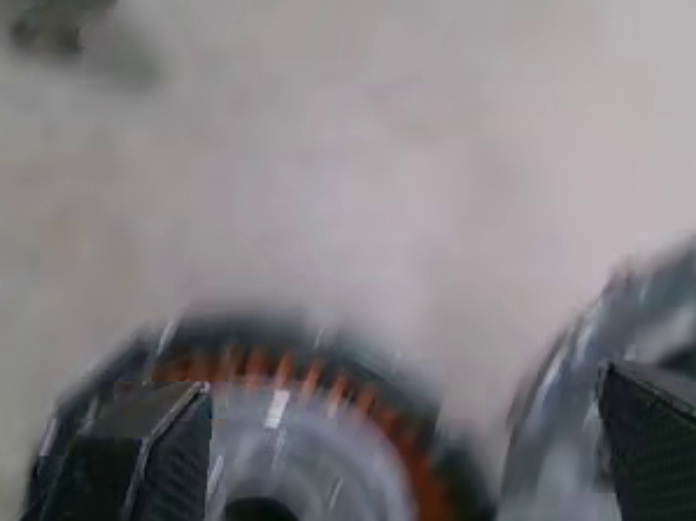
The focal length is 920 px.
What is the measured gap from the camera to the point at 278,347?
20.2cm

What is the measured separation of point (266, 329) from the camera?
204mm

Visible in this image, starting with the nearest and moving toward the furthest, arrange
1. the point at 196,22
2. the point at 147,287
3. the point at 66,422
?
the point at 66,422 → the point at 147,287 → the point at 196,22

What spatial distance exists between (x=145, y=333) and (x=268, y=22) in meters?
0.14

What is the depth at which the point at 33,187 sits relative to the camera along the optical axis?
0.25 m

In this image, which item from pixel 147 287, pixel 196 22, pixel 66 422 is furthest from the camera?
pixel 196 22

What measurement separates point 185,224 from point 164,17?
0.09 m

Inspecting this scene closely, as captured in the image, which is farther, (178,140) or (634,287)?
(178,140)

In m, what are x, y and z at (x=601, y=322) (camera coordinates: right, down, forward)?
(0.053, 0.013, 0.194)

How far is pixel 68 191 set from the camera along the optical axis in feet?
0.81

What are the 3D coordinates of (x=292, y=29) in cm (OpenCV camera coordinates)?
(-1.9, -7.9, 32.5)

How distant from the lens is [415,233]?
274 millimetres

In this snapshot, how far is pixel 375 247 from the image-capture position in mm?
265

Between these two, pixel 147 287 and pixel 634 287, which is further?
pixel 147 287

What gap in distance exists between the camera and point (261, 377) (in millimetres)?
197

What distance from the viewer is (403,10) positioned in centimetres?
35.2

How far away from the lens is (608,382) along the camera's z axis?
0.11m

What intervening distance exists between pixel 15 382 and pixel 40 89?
0.10 m

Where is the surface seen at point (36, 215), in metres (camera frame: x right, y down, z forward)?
(-0.082, -0.012, 0.240)

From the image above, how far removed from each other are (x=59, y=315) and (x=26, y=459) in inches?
1.59

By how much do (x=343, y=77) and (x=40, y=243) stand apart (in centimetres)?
12.5

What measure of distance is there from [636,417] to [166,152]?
0.20 meters

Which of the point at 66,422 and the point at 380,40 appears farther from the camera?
the point at 380,40
